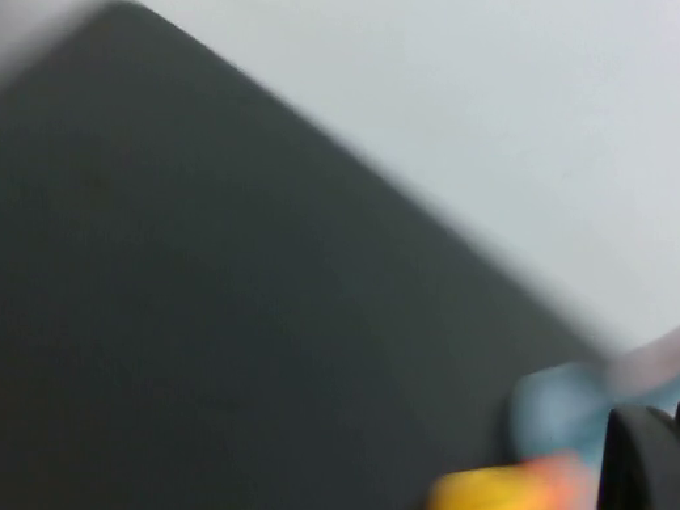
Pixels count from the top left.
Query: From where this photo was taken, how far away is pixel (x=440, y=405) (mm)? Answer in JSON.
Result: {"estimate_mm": 459}
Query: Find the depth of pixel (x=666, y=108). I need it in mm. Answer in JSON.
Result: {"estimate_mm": 606}
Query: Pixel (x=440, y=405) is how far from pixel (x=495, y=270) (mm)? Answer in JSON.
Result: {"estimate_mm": 188}
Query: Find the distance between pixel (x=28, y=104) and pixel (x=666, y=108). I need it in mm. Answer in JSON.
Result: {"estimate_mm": 450}
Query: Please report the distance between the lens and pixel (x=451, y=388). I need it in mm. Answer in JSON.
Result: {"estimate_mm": 476}
